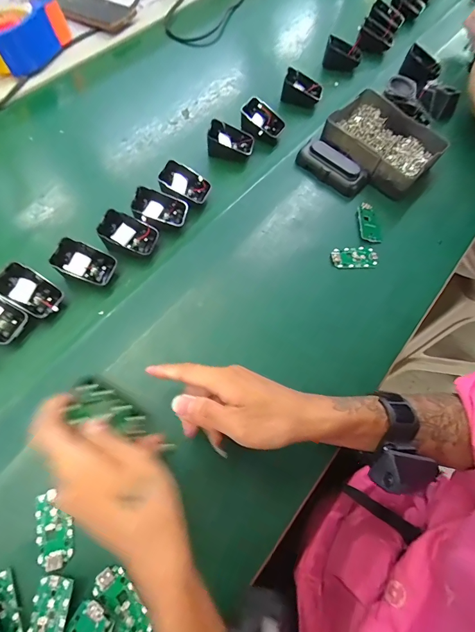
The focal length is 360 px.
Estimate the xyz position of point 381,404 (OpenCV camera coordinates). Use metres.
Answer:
(0.138, 0.085, 0.342)

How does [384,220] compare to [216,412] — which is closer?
[216,412]

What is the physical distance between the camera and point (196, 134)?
580 millimetres

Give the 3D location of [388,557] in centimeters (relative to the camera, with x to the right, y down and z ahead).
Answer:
(17.4, 27.9, 41.0)

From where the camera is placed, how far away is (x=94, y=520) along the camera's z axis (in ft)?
0.818

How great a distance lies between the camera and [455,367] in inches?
41.93

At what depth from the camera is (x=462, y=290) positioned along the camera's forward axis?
2.657ft

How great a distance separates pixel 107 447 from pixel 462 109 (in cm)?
80.2

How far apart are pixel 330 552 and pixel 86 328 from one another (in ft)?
1.389

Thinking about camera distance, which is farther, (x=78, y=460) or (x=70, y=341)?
(x=70, y=341)

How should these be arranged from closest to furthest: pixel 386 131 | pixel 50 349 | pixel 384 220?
pixel 50 349, pixel 384 220, pixel 386 131

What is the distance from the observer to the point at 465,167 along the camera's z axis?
0.602 meters

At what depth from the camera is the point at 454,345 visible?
1317mm

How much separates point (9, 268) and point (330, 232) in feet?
1.340

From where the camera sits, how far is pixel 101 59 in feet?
2.406

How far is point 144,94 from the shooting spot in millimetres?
830

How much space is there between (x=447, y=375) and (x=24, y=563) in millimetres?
1201

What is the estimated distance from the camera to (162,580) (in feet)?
0.805

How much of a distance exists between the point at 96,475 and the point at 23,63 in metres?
0.687

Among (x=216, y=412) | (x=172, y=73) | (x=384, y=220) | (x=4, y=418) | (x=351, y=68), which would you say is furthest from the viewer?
(x=172, y=73)

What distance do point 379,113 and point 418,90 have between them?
0.109 m

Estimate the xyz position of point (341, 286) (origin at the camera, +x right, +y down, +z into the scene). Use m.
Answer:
(0.138, -0.039, 0.475)
